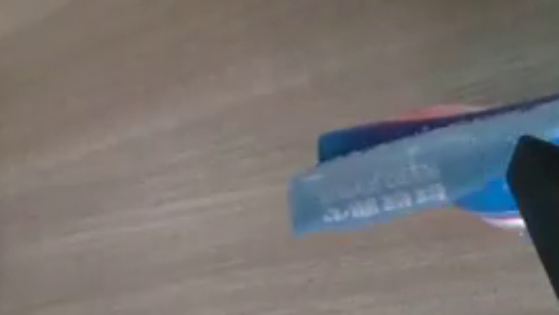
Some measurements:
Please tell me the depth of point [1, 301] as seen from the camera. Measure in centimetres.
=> The depth of point [1, 301] is 46.3 centimetres.
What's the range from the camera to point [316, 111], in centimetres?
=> From where the picture was taken, point [316, 111] is about 38.1 centimetres away.
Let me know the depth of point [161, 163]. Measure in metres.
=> In camera coordinates, point [161, 163] has a depth of 0.418 metres.
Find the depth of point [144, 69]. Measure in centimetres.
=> In this image, the depth of point [144, 69] is roughly 43.4 centimetres.
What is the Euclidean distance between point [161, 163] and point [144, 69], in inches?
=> The distance from point [161, 163] to point [144, 69] is 2.5 inches.
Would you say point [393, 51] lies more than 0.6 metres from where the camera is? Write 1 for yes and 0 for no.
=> 0
